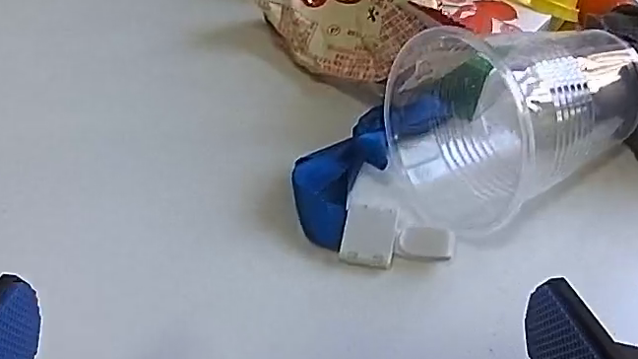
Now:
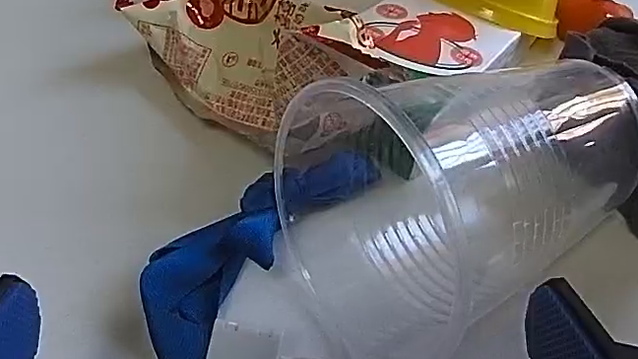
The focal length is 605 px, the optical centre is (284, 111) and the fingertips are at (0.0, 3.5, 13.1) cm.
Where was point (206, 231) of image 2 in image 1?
[331, 147]
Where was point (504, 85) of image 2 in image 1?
[547, 40]
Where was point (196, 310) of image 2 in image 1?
[333, 197]
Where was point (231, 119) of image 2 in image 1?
[336, 75]
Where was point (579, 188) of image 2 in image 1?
[597, 118]
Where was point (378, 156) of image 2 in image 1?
[451, 100]
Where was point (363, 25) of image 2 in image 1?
[439, 3]
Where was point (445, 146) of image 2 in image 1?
[517, 72]
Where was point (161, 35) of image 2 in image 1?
[278, 10]
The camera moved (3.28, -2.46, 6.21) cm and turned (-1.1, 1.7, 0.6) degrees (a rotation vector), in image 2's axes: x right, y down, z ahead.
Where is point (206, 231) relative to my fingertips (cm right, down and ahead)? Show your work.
Same point in image 1: (331, 147)
Lens distortion: small
Without the rotation = (331, 147) rotated by (1.1, -1.7, -0.6) degrees = (313, 135)
Disparity in x = 313 − 206 = 107 px
Pixels from centre = 313 − 284 = 29 px
Depth = (focal length × move right − pixels from centre × move ahead) ÷ disparity = (605 × 3.28 − 29 × 6.21) ÷ 107 = (1984.4 − 180.09) ÷ 107 = 1804.31 ÷ 107 = 16.9 cm
Right of the camera = (x − centre x) × depth ÷ focal length = (206 − 284) × 16.9 ÷ 605 = -2.2 cm
Down from the camera = (y − centre y) × depth ÷ focal length = (231 − 111) × 16.9 ÷ 605 = 3.4 cm
Offset = (right, down, depth) − fingertips = (-2.2, 3.4, 16.9) − (0.0, 3.5, 13.1) = (-2.2, -0.1, 3.8) cm
Between the fingers? no
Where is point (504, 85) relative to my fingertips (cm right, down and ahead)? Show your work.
Same point in image 1: (547, 40)
Lens distortion: too large to triangulate
Depth ≈ 14.5 cm
Right of the camera ≈ 5.5 cm
Down from the camera ≈ -0.7 cm
Offset = (right, down, depth) − fingertips = (5.5, -0.7, 14.5) − (0.0, 3.5, 13.1) = (5.5, -4.2, 1.4) cm
Between the fingers? no
